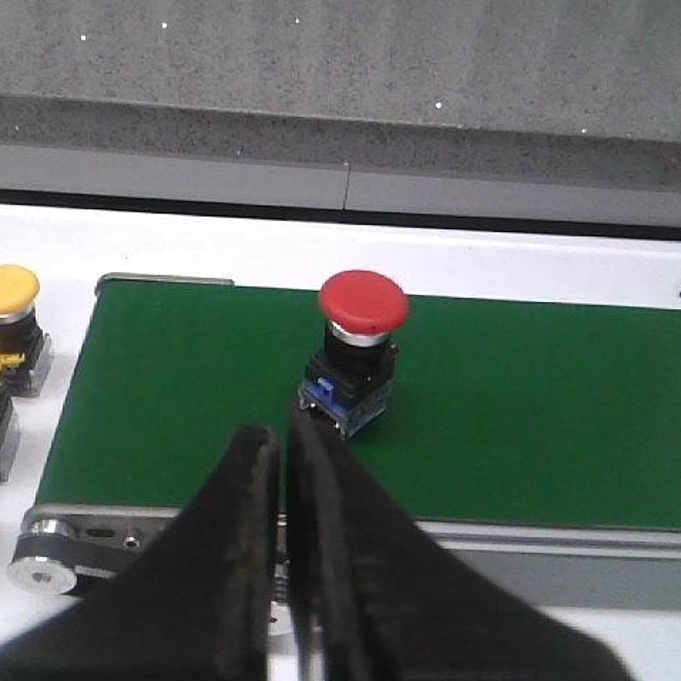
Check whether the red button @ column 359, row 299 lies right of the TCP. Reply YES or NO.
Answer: YES
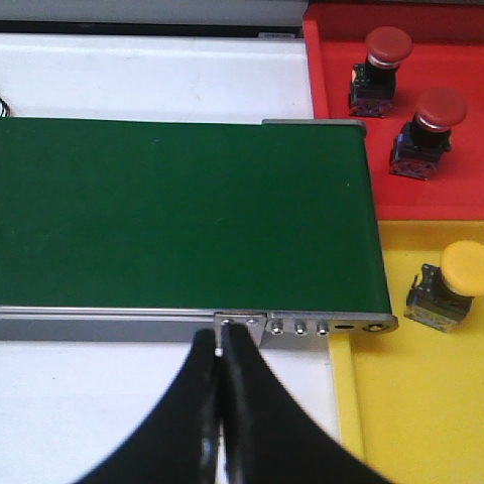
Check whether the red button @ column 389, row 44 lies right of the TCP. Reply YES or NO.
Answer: YES
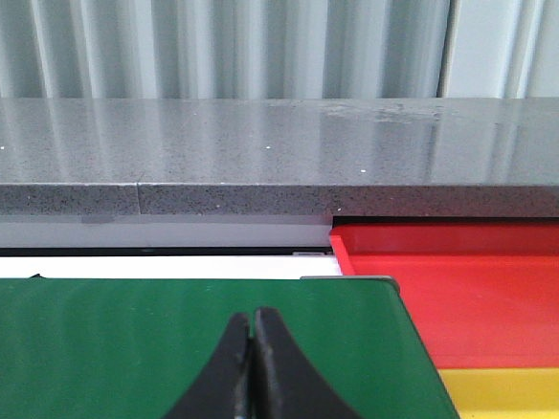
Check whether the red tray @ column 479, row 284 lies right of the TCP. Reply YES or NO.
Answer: YES
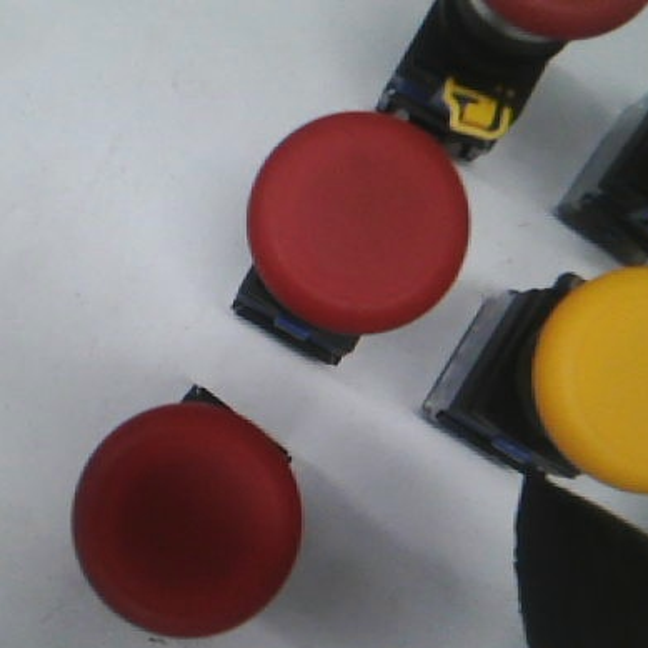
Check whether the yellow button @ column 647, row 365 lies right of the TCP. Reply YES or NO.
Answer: YES
